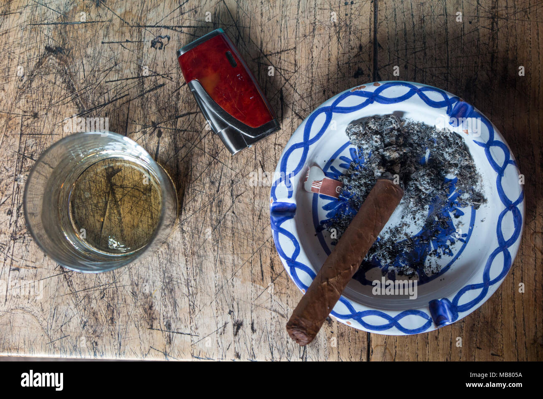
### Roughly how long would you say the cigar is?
98 mm.

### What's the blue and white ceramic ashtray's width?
145 mm.

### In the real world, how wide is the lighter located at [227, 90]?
38 mm.

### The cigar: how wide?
16 mm.

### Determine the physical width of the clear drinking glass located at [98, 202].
90 mm.

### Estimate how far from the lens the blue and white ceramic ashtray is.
240 mm.

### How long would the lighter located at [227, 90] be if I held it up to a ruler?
73 mm.

